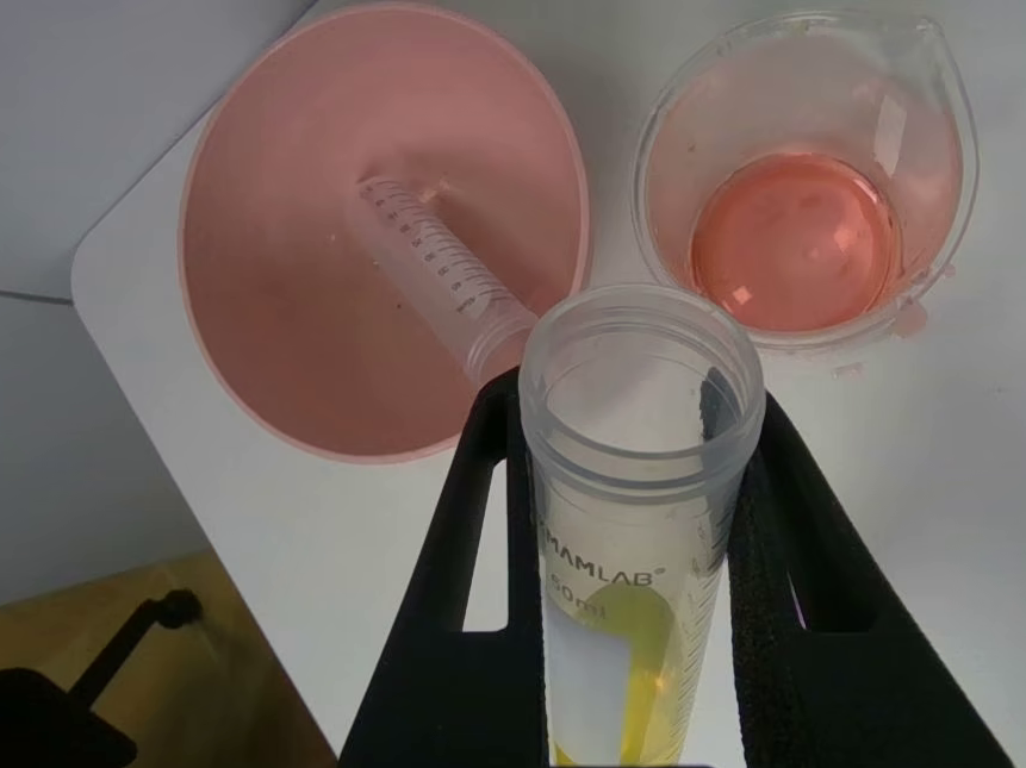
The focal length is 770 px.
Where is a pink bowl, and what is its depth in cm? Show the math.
Pixel: (397, 93)
Edge pixels: (234, 395), (518, 52)
Size in the image = sqrt((518 - 234)**2 + (395 - 52)**2) = 445 px
Real size ~ 14.9 cm
Distance from the camera = focal length * real size / size in the image = 770 * 14.9 / 445 = 25.8 cm
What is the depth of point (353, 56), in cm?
26.7
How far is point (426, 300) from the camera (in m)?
0.266
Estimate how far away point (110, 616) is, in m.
1.314
